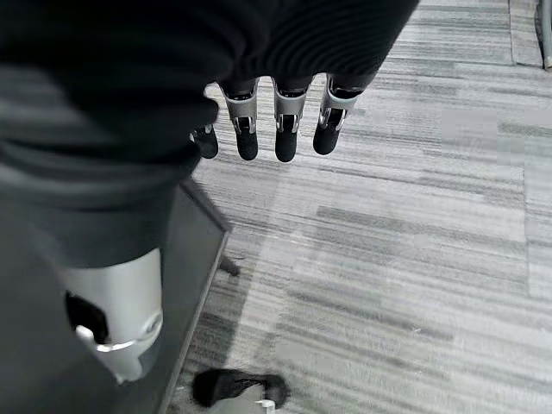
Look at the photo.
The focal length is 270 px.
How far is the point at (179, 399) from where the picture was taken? The camera is 58.8 centimeters from the point at (179, 399).
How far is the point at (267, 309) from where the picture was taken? The camera is 61.9 centimeters from the point at (267, 309).
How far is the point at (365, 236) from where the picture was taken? The camera is 63.6 centimeters from the point at (365, 236).
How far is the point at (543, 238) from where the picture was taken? The camera is 57.1 centimeters from the point at (543, 238).
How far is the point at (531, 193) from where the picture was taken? The camera is 60.4 centimeters from the point at (531, 193).
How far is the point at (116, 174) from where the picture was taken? The camera is 5.6 centimeters from the point at (116, 174).
